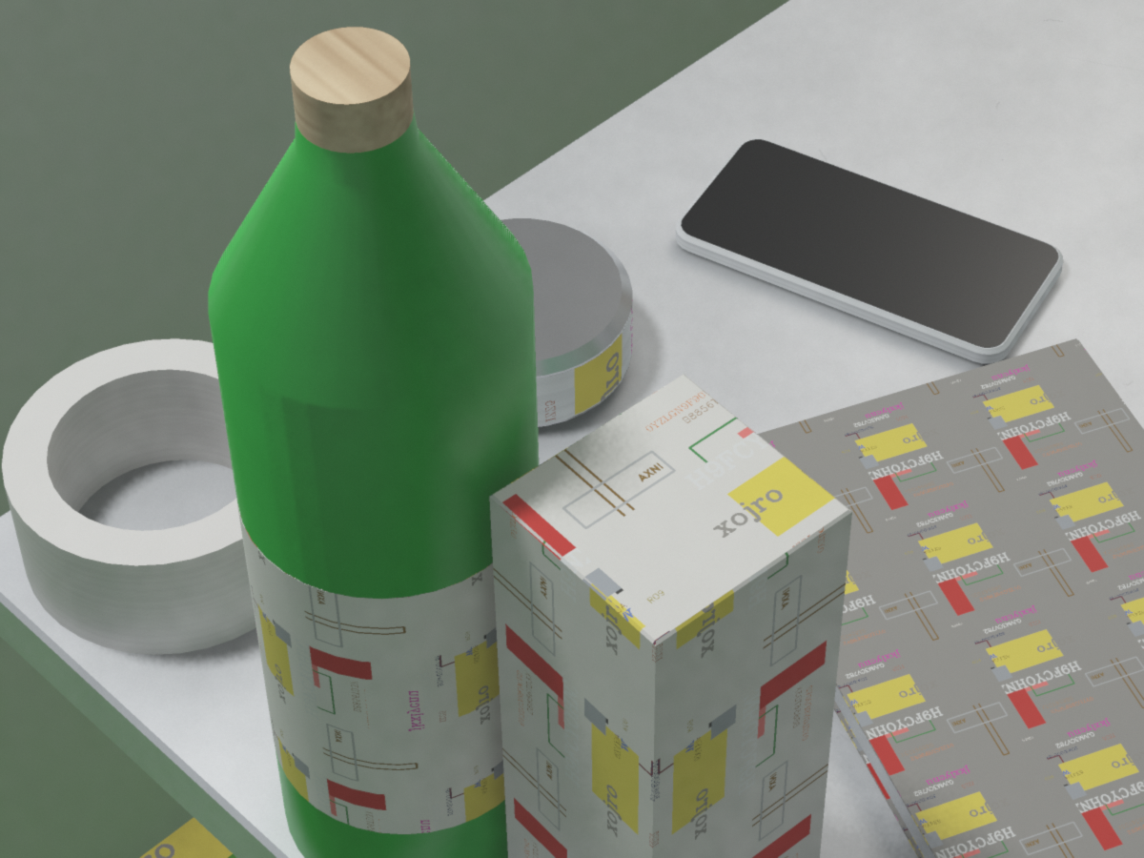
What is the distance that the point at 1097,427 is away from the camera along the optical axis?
3.294 ft

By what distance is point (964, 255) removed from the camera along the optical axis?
1076mm

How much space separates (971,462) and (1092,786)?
144mm

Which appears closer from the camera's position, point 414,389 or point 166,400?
point 414,389

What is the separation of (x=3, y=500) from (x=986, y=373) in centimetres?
69.5

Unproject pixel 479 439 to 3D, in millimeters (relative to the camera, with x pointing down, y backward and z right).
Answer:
(3, -740, -25)

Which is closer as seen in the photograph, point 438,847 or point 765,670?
point 765,670

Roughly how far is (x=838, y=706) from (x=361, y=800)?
0.180 m

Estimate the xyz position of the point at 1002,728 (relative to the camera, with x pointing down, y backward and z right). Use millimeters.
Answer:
(99, -912, 142)

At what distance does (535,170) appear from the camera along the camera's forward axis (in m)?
1.125

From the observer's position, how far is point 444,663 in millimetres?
798

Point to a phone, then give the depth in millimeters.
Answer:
(871,250), 1078 millimeters

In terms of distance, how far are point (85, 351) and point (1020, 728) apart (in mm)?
745

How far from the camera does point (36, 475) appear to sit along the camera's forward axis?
949 mm

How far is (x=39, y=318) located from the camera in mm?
1473

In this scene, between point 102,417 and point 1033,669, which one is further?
point 102,417

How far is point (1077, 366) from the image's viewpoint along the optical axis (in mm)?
1025

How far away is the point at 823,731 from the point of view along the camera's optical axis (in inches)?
32.00
